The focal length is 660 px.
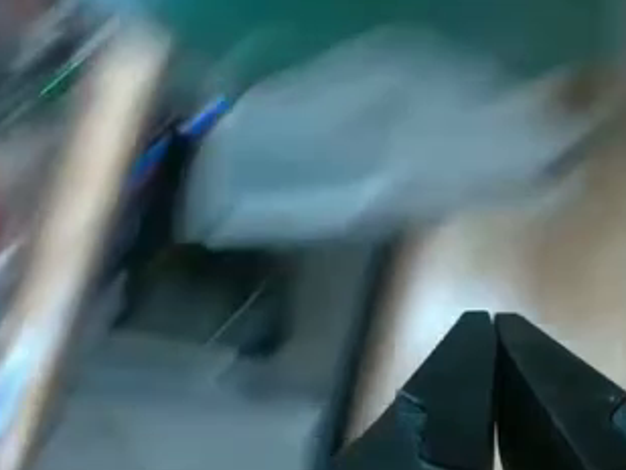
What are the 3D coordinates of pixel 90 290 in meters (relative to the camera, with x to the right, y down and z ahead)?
(-0.513, 0.131, 1.666)

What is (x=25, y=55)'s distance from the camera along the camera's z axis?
2.780 metres

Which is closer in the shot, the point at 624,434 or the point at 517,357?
the point at 624,434

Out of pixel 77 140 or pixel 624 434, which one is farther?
pixel 77 140

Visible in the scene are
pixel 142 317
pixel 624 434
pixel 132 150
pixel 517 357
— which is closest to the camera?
pixel 624 434

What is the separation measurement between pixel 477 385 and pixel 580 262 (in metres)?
0.279

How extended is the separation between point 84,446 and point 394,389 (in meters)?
3.225

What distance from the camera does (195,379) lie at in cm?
211.7

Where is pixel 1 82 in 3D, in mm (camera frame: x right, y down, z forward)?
(-1179, -592, 2764)

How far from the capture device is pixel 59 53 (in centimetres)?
280.2

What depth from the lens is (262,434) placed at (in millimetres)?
2311

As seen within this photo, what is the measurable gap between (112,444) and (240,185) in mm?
3283

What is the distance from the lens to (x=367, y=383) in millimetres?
457

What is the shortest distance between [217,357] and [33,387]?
76.7 centimetres

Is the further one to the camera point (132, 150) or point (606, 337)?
point (132, 150)

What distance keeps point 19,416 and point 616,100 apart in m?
1.729

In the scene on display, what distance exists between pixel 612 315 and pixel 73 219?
71.77 inches

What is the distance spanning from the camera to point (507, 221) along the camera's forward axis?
381mm

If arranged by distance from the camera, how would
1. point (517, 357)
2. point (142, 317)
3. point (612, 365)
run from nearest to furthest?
point (517, 357)
point (612, 365)
point (142, 317)

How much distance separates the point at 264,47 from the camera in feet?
0.789

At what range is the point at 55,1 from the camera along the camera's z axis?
9.048 feet

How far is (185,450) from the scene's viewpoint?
2805 millimetres

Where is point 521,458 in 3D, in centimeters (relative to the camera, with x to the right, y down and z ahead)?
(2.7, 2.9, 8.1)
